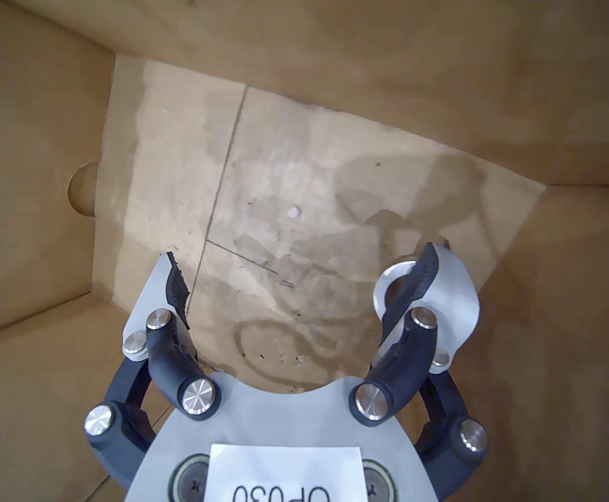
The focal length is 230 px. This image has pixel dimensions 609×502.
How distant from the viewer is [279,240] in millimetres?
158

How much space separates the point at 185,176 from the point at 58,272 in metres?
0.144

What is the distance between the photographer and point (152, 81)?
0.157 metres

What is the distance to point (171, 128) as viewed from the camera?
0.531ft

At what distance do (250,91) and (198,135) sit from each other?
4.7 centimetres

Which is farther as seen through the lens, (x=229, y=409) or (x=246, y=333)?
(x=246, y=333)

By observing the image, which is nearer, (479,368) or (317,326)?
(479,368)

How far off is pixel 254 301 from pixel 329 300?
0.188 ft

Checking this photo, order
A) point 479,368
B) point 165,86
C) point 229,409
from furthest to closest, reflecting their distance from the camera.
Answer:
point 165,86 > point 479,368 > point 229,409

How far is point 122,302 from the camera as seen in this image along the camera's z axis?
21.7 centimetres

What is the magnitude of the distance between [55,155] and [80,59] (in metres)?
0.068

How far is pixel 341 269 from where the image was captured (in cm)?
15.0

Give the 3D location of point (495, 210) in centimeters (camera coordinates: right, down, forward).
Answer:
(11.2, -1.9, 11.7)

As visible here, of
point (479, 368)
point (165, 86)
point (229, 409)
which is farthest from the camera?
point (165, 86)

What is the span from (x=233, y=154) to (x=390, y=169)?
10.1 centimetres

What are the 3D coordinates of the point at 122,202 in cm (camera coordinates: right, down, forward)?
(-14.1, -3.6, 19.0)

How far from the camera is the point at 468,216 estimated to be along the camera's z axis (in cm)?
12.2

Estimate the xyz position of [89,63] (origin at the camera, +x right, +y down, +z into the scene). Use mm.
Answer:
(-140, -128, 146)

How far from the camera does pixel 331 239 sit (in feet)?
0.484

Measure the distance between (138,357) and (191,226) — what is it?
0.116 m

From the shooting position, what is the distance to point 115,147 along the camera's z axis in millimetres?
179

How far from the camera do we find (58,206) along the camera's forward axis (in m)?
0.170
